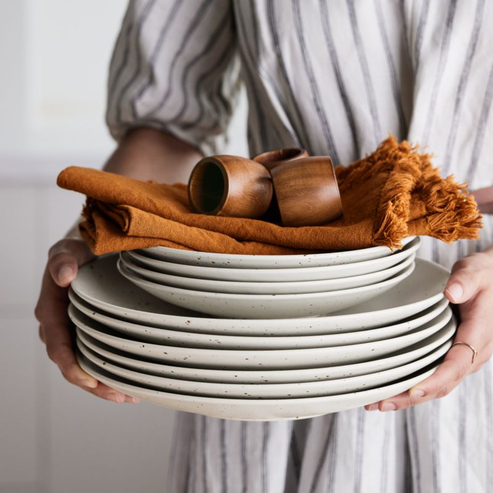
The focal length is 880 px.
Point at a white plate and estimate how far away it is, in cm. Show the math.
Position in the image: (259, 354)
Endpoints: (74, 323), (438, 330)
Size in pixels = sqrt((438 - 74)^2 + (330 - 323)^2) = 364 px
Real size: about 24.5 cm
Distance from the camera = focal length * real size / size in pixels = 880 * 24.5 / 364 = 59.2 cm
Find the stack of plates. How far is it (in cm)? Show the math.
Position in the image: (269, 334)
Endpoints: (78, 328), (454, 328)
Size in pixels = 454 - 78 = 376 px
Real size: about 26.0 cm
Distance from the camera = focal length * real size / size in pixels = 880 * 26.0 / 376 = 60.9 cm
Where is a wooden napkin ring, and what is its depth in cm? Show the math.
Position in the image: (230, 187)
Endpoints: (188, 183), (272, 191)
Size in pixels = sqrt((272 - 188)^2 + (191 - 183)^2) = 84 px
Real size: about 6.6 cm
Distance from the camera = focal length * real size / size in pixels = 880 * 6.6 / 84 = 69.1 cm
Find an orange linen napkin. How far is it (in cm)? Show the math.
Position in the image: (365, 220)
Endpoints: (82, 223), (473, 204)
Size in pixels = sqrt((473 - 82)^2 + (223 - 204)^2) = 391 px
Real size: about 28.8 cm
Distance from the camera = focal length * real size / size in pixels = 880 * 28.8 / 391 = 64.8 cm
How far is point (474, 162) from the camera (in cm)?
84.5
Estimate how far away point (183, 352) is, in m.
0.591
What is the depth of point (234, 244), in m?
0.639
